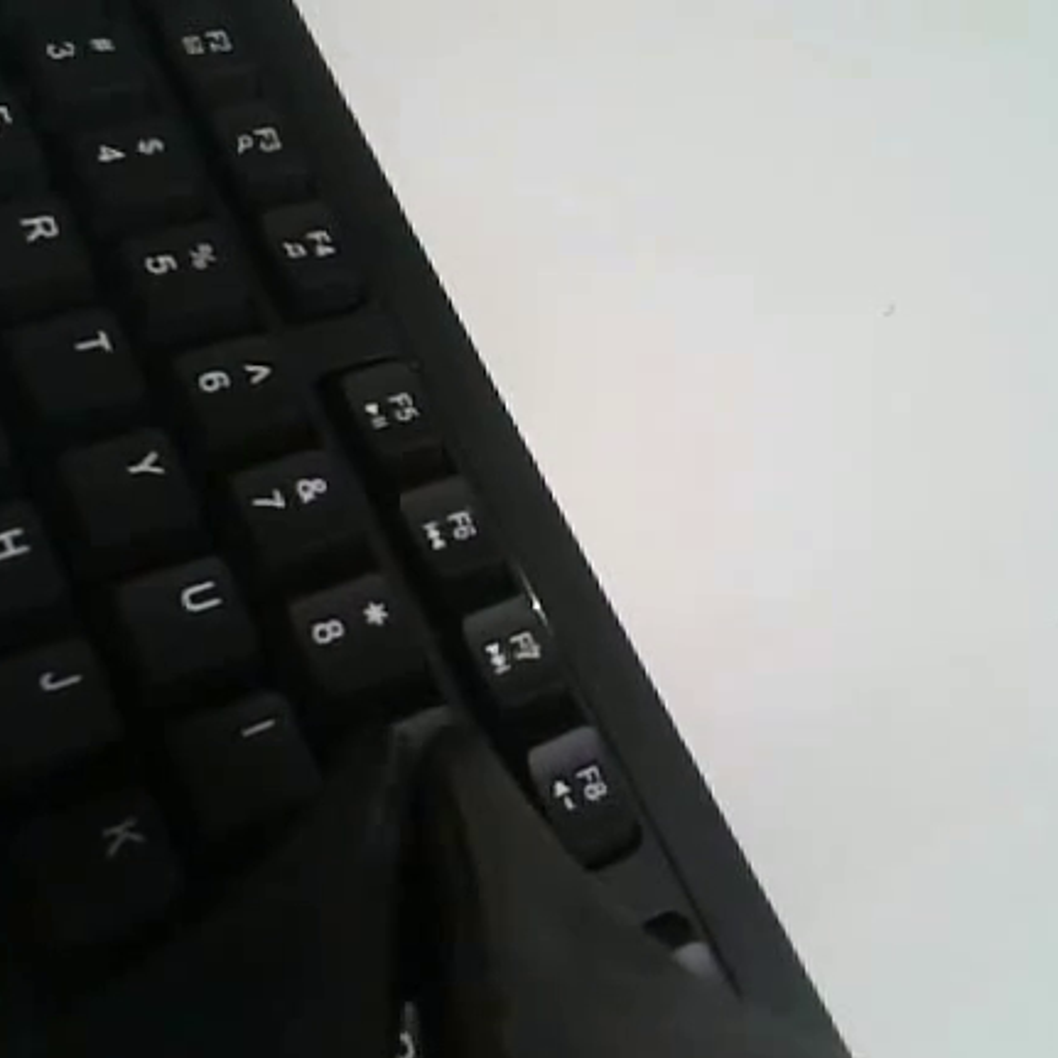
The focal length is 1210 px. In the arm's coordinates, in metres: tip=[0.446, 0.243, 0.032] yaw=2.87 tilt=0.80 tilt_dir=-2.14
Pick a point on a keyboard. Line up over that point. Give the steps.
Keyboard: at (74, 465)
Where the gripper would land: (347, 904)
Error right in the image ≈ -0.036 m
Error up in the image ≈ 0.052 m
Image right, in the arm's axes = (cos(yaw), sin(yaw)) = (cos(2.87), sin(2.87)) = (-0.963, 0.268)
Image up, in the arm's axes = (-sin(yaw), cos(yaw)) = (-0.268, -0.963)
Move = error right * image right + error up * image up = -0.036 * (-0.963, 0.268) + 0.052 * (-0.268, -0.963) = (0.021, -0.060) m
Target = tip + move = (0.446, 0.243) + (0.021, -0.060) = (0.467, 0.183) m
Distance to move = sqrt(0.021^2 + (-0.060)^2) = 0.064 m
Lined up before the move (within 0.02 m)? 0.064 >= 0.02, so no
